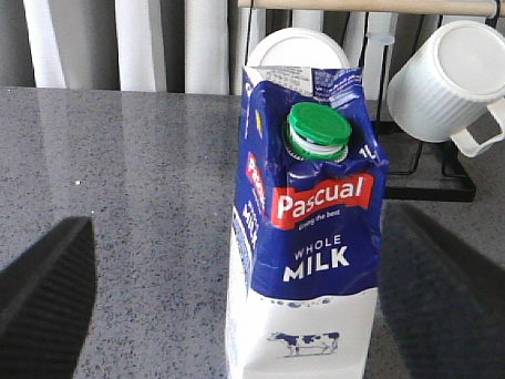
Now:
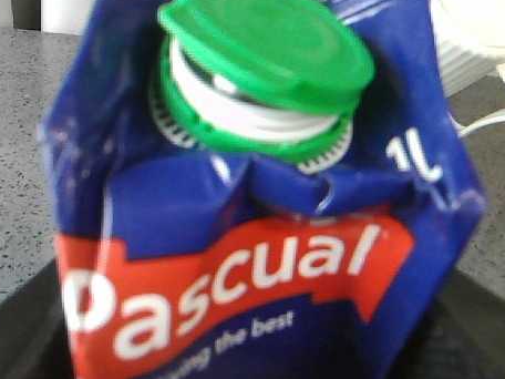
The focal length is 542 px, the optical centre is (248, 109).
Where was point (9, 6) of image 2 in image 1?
[165, 77]
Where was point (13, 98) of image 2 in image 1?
[177, 139]
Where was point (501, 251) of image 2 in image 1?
out of view
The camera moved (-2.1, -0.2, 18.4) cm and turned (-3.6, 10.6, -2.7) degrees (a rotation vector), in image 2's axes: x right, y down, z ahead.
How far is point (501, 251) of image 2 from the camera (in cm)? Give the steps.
Match in image 1: out of view, so can't triangulate
Depth by eye ≈ 34.8 cm
